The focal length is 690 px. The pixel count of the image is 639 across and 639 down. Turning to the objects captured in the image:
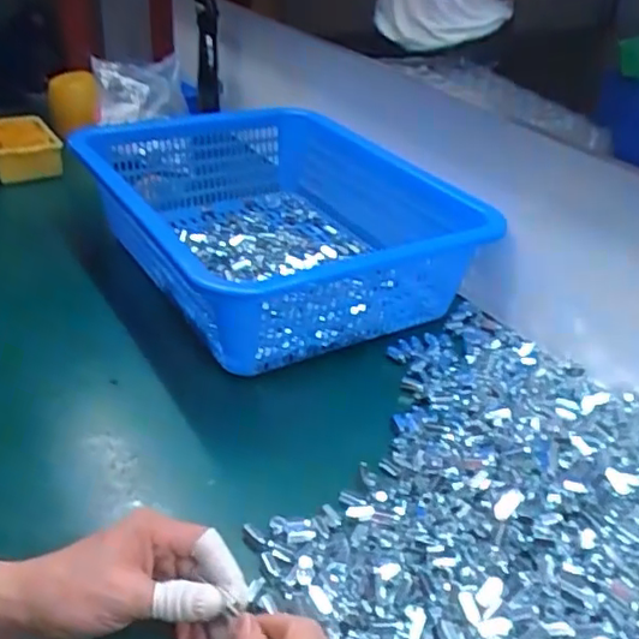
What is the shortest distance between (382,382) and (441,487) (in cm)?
16.8

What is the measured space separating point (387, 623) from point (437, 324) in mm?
395

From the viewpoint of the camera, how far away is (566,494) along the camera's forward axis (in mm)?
513

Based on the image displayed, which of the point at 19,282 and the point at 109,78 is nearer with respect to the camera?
the point at 19,282

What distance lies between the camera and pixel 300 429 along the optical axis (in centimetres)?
62.1

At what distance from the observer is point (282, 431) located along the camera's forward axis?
2.029 feet

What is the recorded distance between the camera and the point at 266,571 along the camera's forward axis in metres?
0.49

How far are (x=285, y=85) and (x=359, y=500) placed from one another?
2.205 feet

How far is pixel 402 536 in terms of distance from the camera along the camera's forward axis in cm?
51.0

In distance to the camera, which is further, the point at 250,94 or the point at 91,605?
the point at 250,94

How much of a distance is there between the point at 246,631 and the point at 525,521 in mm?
220

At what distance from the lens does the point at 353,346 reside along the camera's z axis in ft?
2.41

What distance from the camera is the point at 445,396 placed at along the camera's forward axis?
2.191 ft

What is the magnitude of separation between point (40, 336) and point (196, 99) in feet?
1.52

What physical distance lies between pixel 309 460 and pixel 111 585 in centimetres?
22.2

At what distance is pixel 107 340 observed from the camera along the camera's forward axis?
74.9 centimetres

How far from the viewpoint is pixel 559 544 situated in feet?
1.59

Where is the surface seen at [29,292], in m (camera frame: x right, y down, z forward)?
(-0.374, -0.035, 0.897)

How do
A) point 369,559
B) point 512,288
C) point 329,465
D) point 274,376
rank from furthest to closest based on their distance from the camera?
point 512,288 → point 274,376 → point 329,465 → point 369,559

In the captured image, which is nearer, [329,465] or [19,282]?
[329,465]

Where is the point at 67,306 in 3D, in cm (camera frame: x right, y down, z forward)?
(-30.4, -1.5, 84.0)

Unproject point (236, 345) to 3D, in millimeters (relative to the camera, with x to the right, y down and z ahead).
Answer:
(-77, 24, 638)

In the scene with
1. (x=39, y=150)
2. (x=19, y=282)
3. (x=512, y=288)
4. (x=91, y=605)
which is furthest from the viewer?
(x=39, y=150)
